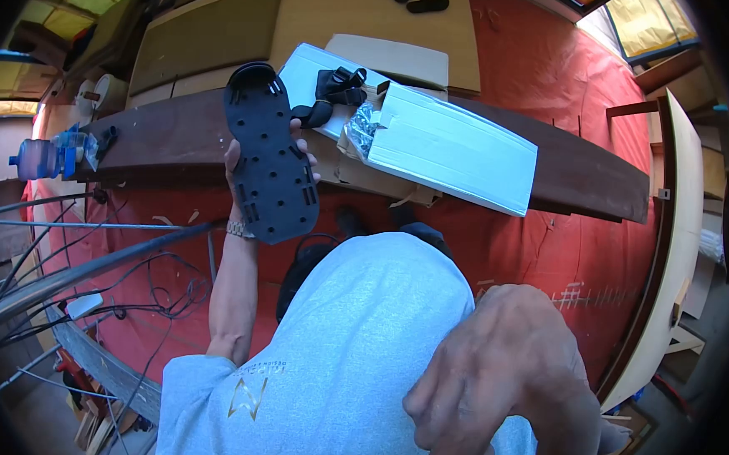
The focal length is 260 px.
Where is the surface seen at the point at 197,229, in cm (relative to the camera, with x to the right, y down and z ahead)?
(-62.2, 1.0, 81.2)

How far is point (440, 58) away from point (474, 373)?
1.836ft

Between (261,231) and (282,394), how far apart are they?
257mm

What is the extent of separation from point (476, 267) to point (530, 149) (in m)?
1.144

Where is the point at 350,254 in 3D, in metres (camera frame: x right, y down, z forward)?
(-0.021, 0.040, 0.381)

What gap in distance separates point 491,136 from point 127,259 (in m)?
0.924

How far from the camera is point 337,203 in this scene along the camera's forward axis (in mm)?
1426

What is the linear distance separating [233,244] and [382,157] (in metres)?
0.292

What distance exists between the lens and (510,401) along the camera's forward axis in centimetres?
7.6

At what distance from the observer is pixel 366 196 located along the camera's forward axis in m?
1.260

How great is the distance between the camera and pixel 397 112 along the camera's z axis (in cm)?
39.5

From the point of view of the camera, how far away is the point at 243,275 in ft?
1.302

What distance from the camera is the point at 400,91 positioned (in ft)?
1.281

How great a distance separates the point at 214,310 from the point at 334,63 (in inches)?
19.70

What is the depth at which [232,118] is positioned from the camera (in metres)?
0.333

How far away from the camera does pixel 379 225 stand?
1325 mm

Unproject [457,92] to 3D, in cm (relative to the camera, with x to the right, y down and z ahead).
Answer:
(48.5, -68.3, 111.9)

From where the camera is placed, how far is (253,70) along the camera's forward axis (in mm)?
333
